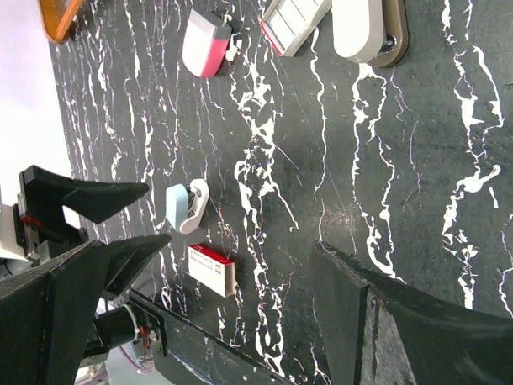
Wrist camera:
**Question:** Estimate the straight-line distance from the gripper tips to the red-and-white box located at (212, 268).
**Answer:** About 25.4 cm

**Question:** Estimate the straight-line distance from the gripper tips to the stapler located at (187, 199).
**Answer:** About 24.4 cm

